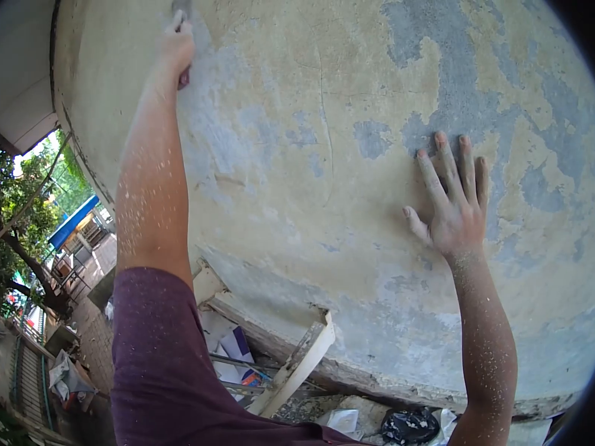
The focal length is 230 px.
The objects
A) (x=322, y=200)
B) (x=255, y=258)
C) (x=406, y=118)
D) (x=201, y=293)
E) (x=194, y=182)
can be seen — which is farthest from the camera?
(x=201, y=293)

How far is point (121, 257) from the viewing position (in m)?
0.164

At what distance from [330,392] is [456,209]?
2153mm

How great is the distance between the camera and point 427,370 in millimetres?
603

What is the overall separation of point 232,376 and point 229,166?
1619 mm

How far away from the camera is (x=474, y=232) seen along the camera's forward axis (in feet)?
0.726

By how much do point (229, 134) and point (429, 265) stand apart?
0.415m

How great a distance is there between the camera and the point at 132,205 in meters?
0.171

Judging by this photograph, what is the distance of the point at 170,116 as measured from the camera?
0.688 feet

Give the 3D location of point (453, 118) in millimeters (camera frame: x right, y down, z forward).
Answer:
(175, -113, 189)

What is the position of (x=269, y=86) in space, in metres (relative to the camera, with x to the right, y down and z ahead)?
(-0.035, -0.191, 0.278)

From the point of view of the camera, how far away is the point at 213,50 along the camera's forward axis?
267 millimetres

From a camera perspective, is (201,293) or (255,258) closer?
(255,258)

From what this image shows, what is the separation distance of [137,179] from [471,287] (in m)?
0.392

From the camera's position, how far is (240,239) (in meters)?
0.615

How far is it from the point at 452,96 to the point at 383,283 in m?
0.362

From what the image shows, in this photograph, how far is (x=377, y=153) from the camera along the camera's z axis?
0.271 meters

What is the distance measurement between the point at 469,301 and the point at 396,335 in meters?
0.405

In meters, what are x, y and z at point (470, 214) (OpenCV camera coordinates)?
(0.207, -0.010, 0.214)

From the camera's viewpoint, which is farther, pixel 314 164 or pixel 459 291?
pixel 314 164

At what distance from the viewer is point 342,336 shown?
74.6 cm

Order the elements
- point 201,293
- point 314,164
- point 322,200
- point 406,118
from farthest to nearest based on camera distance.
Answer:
point 201,293
point 322,200
point 314,164
point 406,118
